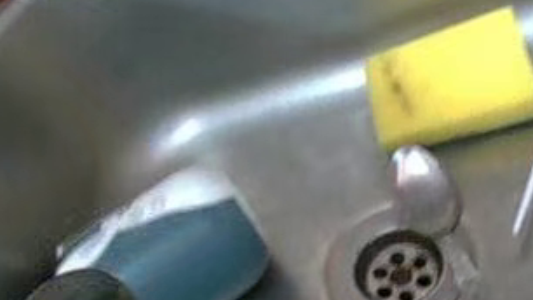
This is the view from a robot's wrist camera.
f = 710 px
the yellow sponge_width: 9.1cm.
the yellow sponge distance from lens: 39.7cm.
